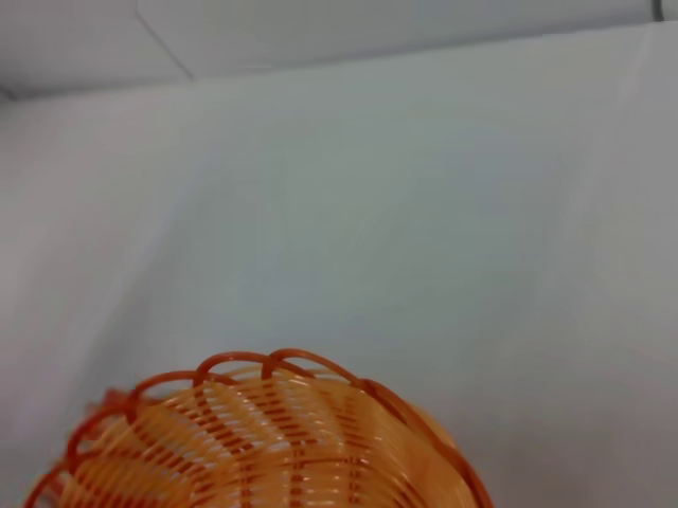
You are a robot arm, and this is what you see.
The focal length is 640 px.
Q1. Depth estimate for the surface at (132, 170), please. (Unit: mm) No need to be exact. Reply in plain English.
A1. Estimated at 659 millimetres.

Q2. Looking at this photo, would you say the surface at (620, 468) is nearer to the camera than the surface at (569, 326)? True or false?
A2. true

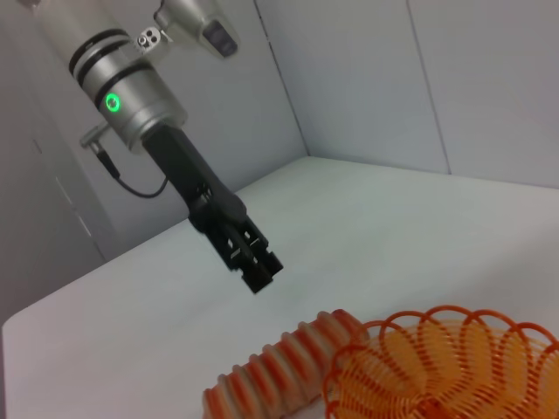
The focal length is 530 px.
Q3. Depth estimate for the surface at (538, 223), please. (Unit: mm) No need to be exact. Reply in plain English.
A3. Estimated at 540 millimetres.

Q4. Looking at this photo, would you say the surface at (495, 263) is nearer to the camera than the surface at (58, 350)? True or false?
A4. true

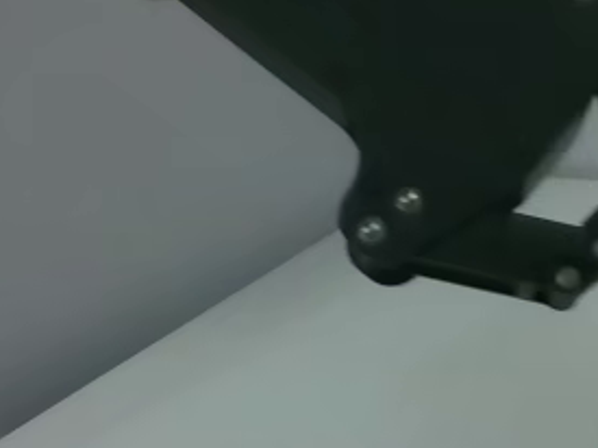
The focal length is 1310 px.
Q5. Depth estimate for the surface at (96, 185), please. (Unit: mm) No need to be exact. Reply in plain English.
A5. Estimated at 984 millimetres.

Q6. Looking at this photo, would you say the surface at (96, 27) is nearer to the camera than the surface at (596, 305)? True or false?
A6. false

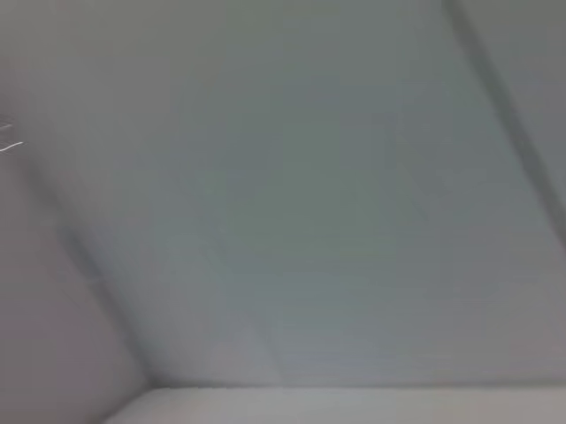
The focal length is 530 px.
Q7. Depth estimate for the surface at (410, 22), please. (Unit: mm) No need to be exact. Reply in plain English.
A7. Estimated at 452 millimetres.

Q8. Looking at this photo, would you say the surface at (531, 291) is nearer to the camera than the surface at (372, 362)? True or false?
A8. true

